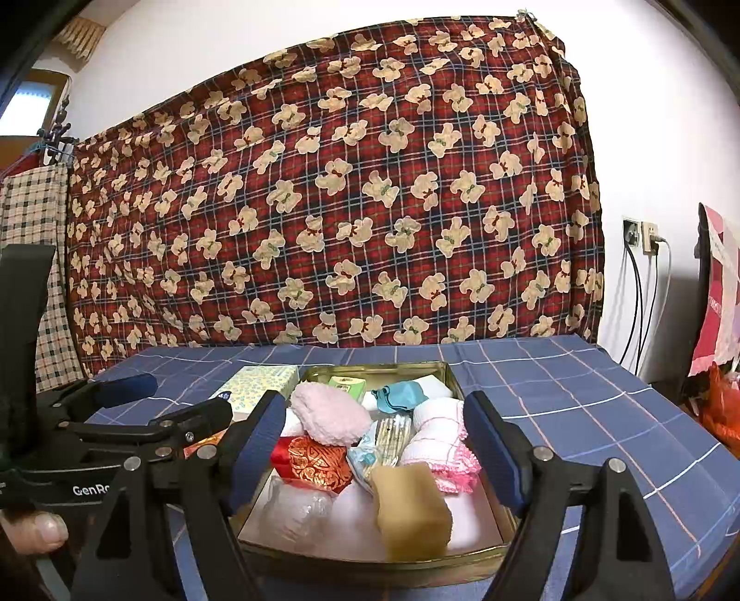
> Give the pixel coordinates of a tissue pack. Don't guess: give "NOT_FOUND" if it isn't shown.
<257, 384>
> From where this photo was taken, how far away is the surface at <357, 262>?
22.2 in
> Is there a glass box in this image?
No
> Tell me the distance between the camera and the surface at <485, 539>.
6.0 in
> Point to a tan sponge block, then give the depth in inches. Don't guess: give "NOT_FOUND" if it isn't shown.
<410, 509>, 5.3 in
> At which pixel can you see the pink fluffy roll, and how far away, in inches? Don't guess: give "NOT_FOUND" if it isn't shown.
<331, 414>, 9.2 in
